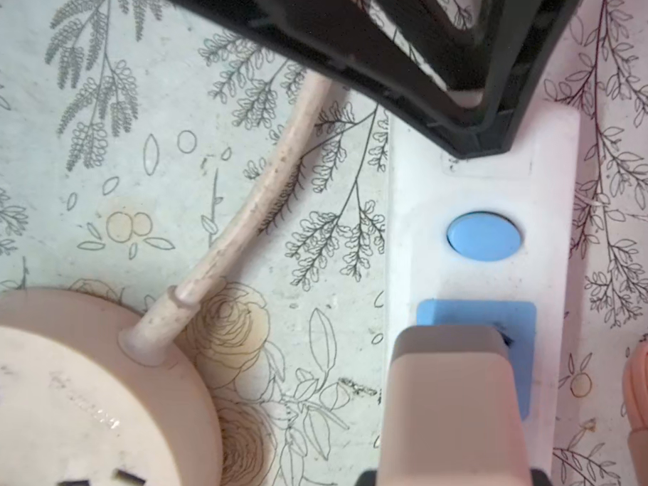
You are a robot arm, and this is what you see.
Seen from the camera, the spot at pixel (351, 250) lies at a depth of 15.9 centimetres.
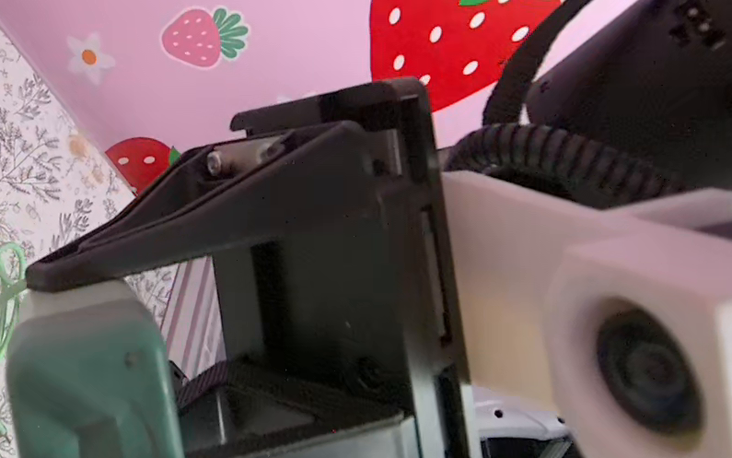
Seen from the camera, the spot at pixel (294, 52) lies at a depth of 67.0 centimetres.
